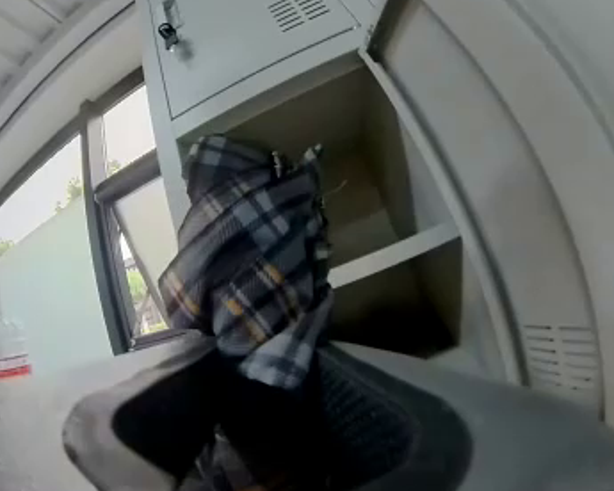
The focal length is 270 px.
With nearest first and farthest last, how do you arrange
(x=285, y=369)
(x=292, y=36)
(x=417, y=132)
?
1. (x=285, y=369)
2. (x=417, y=132)
3. (x=292, y=36)

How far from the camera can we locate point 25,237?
53.08 inches

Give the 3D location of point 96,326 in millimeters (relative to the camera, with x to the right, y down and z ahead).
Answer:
(-1117, 480, 1186)

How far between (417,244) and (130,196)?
56.10 inches

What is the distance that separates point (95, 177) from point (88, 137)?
10.84 inches

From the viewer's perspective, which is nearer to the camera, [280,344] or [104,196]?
[280,344]

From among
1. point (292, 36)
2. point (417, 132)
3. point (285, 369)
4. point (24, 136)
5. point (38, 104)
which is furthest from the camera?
point (24, 136)

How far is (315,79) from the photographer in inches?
10.96

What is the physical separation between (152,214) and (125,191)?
205 millimetres

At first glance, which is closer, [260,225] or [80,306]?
[260,225]

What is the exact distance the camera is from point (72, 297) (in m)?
1.23

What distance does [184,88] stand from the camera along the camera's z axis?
29.1cm

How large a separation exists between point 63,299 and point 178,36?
173.5cm

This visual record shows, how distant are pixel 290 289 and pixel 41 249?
7.019 feet

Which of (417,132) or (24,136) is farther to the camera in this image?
(24,136)

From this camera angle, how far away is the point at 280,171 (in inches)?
4.25

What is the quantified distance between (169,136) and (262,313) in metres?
0.29

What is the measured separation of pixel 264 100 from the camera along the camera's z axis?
28.3cm

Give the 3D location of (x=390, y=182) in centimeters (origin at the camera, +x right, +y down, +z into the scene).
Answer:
(16.0, -11.7, 50.0)

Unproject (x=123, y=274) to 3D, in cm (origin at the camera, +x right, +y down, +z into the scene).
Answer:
(-91.6, 17.2, 117.2)

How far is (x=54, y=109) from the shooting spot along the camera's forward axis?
3.699 ft

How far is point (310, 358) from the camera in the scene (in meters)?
0.10

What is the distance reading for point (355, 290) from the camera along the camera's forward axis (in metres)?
0.65
